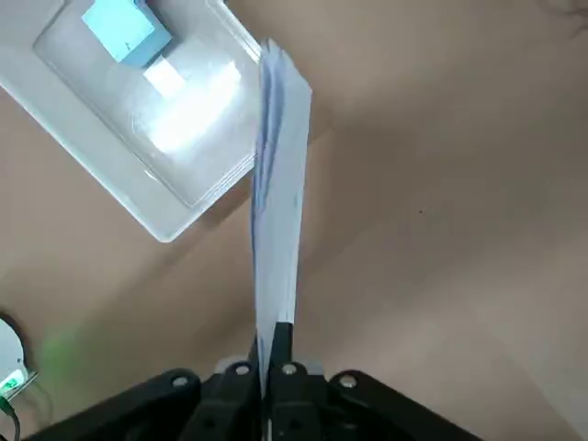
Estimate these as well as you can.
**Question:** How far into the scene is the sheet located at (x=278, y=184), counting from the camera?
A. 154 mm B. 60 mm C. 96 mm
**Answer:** A

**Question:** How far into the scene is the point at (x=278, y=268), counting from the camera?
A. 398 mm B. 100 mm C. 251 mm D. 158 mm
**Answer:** D

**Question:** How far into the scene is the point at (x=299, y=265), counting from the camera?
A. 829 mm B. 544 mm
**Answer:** B

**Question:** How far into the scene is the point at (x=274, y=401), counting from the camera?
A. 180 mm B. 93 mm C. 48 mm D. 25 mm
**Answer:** B

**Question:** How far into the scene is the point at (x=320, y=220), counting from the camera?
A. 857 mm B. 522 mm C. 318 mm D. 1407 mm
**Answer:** B

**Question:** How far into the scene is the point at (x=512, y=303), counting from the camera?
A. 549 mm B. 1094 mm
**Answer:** A

